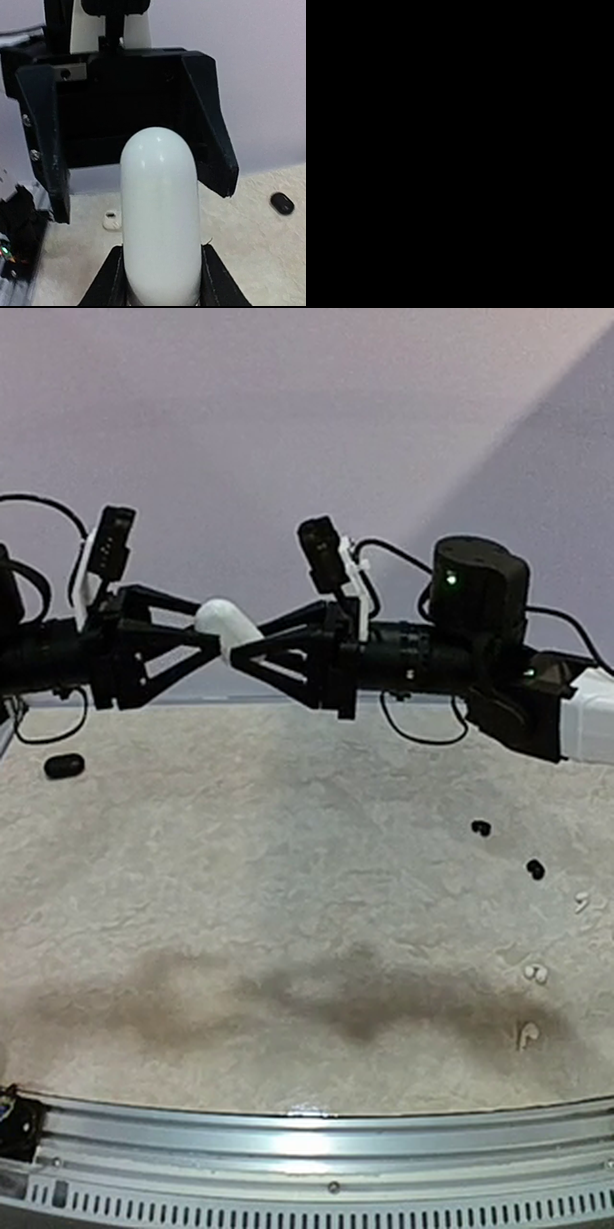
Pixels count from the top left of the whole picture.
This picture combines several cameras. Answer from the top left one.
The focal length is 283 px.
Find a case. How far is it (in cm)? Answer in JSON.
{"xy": [159, 214], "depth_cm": 7.6}
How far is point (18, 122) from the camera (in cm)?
65.0
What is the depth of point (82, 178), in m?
0.715
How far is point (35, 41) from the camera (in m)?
0.273
